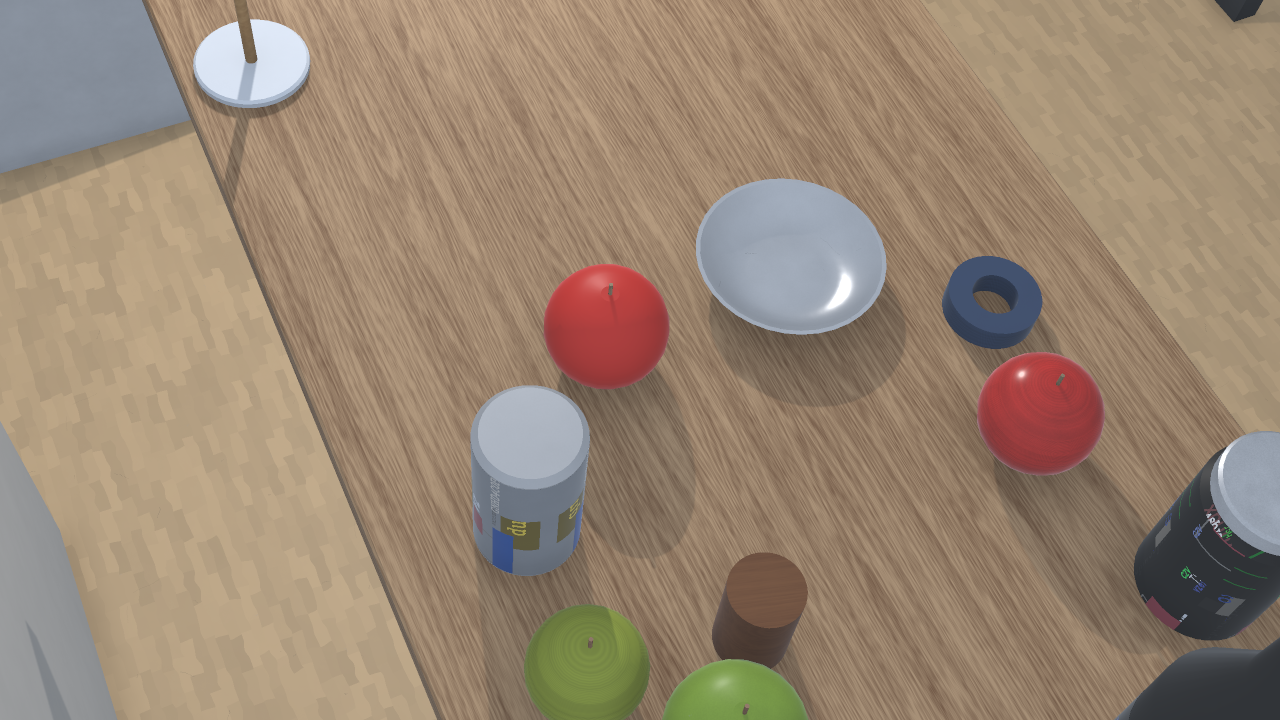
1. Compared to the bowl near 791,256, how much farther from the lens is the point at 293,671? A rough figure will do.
0.78m
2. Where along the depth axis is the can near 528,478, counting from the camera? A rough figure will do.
0.83m
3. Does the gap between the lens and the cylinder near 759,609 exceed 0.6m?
yes
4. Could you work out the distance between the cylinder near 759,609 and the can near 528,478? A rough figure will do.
0.15m
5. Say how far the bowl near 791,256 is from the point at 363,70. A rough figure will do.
0.35m
